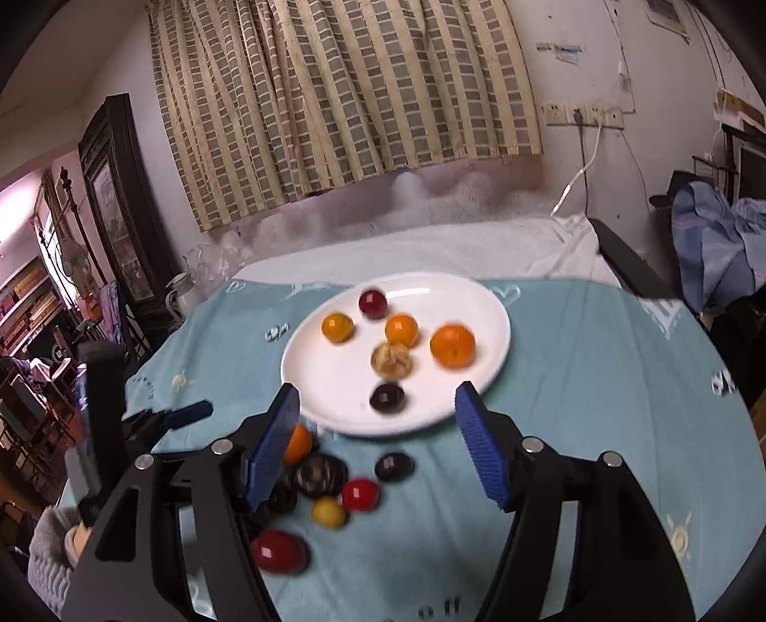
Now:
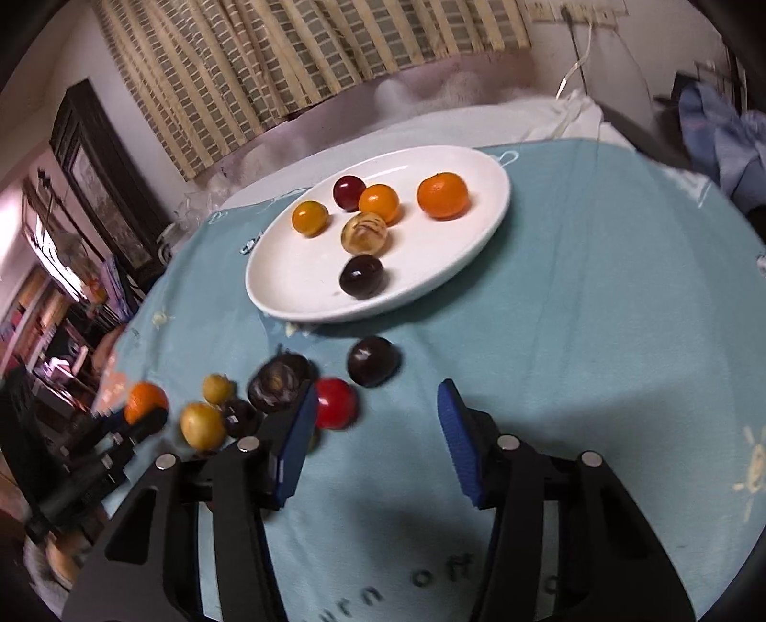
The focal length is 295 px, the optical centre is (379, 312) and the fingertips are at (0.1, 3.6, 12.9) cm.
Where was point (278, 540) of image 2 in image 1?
[311, 591]
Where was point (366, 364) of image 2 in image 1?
[389, 471]
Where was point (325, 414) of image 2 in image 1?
[355, 502]
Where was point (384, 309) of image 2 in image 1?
[406, 431]
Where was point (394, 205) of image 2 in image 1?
[414, 332]
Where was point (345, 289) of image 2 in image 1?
[373, 408]
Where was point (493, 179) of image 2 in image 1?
[498, 324]
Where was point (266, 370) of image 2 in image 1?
[307, 461]
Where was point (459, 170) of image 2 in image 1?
[469, 310]
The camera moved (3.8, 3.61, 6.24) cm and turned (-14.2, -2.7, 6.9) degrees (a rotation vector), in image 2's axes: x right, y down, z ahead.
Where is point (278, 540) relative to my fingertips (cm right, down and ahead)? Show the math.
In image 1: (311, 591)
Lens distortion: too large to triangulate
Depth ≈ 12.5 cm
Right of the camera ≈ -5.8 cm
Down from the camera ≈ 13.2 cm
Offset = (right, down, depth) - fingertips = (-5.8, 13.2, 12.5) - (0.1, 3.6, 12.9) = (-5.9, 9.6, -0.4) cm
Between the fingers? no
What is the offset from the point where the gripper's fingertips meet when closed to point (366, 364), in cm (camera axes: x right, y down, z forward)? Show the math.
In image 1: (389, 471)
Lens distortion: too large to triangulate
Depth ≈ 16.4 cm
Right of the camera = (x - centre x) * depth / focal length = (366 - 379) * 16.4 / 295 = -0.7 cm
Down from the camera = (y - centre y) * depth / focal length = (364 - 312) * 16.4 / 295 = 2.9 cm
Offset = (right, down, depth) - fingertips = (-0.7, 2.9, 16.4) - (0.1, 3.6, 12.9) = (-0.8, -0.7, 3.5) cm
Between the fingers? no
